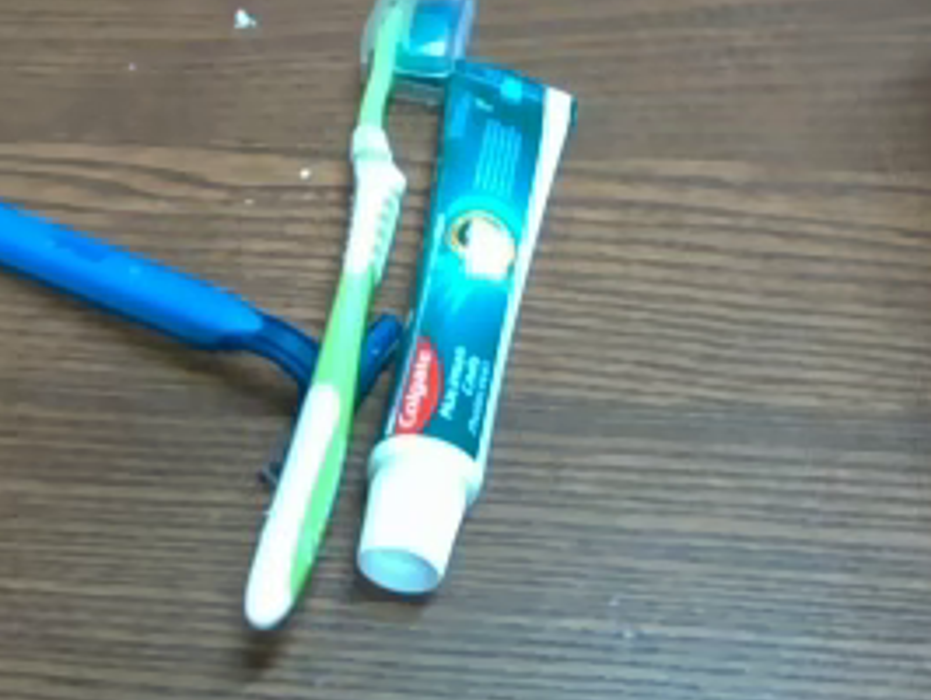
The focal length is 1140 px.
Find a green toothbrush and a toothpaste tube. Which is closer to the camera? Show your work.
Green toothbrush: at (428, 1), depth ≈ 29.2 cm
Toothpaste tube: at (505, 131), depth ≈ 25.8 cm
Depths: 25.8 < 29.2
Answer: toothpaste tube
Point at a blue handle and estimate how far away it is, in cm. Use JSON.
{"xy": [29, 246], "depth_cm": 24.2}
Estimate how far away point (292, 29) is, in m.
0.302
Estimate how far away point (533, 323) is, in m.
0.248
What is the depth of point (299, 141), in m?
0.278
